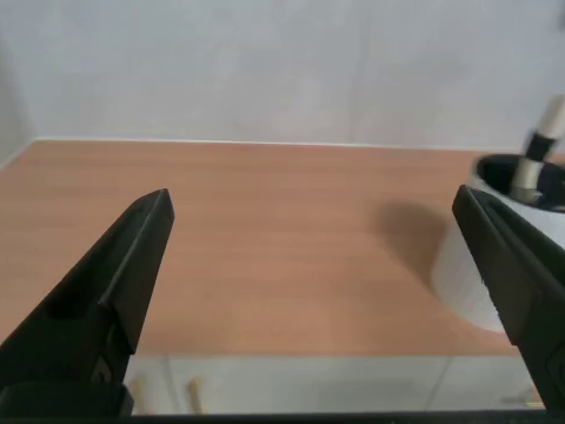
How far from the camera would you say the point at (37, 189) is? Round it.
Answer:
0.72 meters
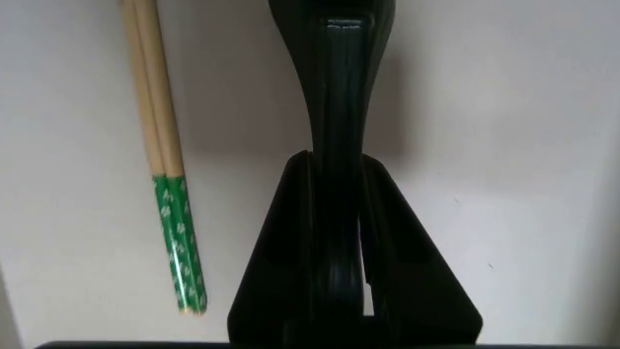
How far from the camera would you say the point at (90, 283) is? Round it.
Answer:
0.19 meters
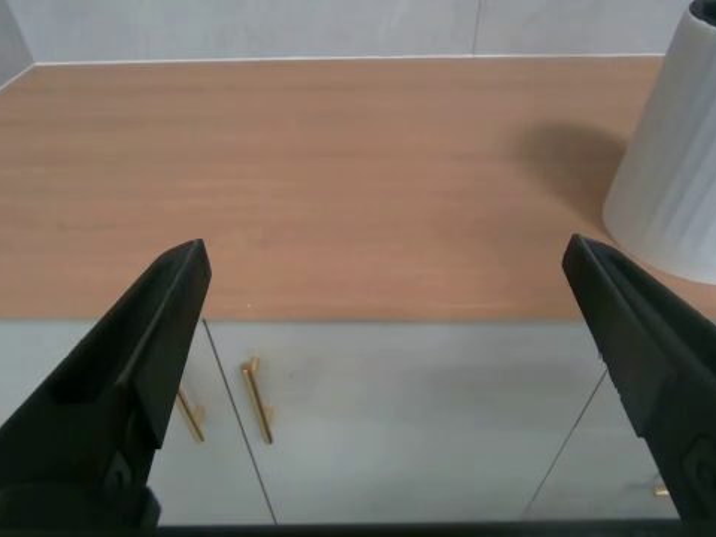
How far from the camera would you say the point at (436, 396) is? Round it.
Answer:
0.51 meters
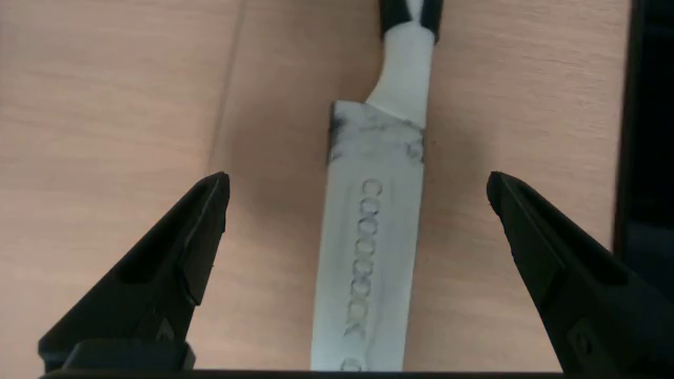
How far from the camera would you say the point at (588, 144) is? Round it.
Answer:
0.16 meters
